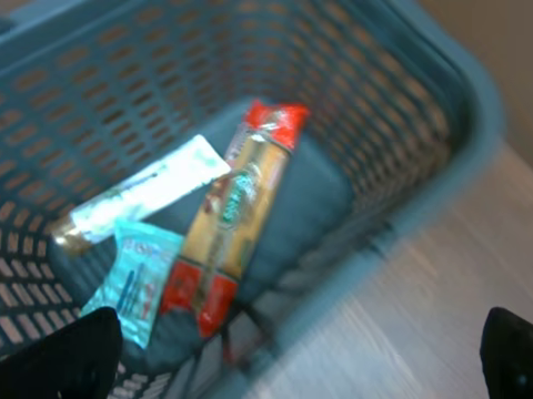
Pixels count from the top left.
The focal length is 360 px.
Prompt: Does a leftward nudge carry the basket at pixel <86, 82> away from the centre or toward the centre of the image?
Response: away from the centre

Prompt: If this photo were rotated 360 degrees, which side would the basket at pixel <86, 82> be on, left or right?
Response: left

